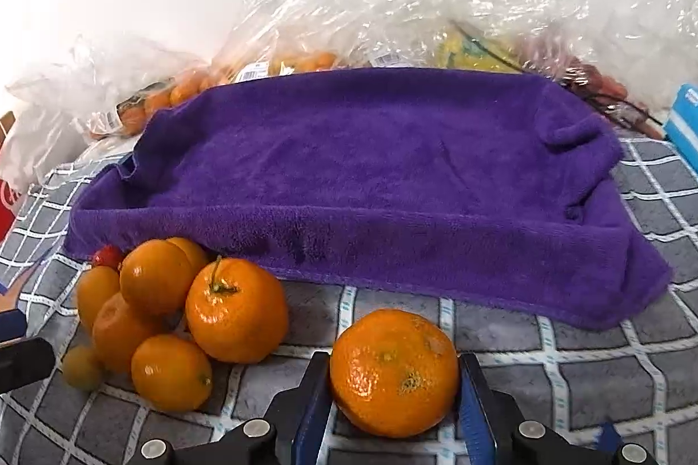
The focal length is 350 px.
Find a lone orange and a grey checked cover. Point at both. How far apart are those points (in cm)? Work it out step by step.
Lone orange: at (393, 372), depth ≈ 9.8 cm
Grey checked cover: at (673, 387), depth ≈ 10.2 cm
Gap in the image plane ≈ 11.3 cm
Depth gap = 10.2 - 9.8 = 0.4 cm
Straight-line distance = sqrt(gap in the image plane^2 + depth gap^2) = sqrt(11.3^2 + 0.4^2) = 11.3 cm
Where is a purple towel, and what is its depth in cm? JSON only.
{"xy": [364, 169], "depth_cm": 21.9}
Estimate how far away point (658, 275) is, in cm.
13.8
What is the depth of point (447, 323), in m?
0.143
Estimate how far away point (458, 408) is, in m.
0.113
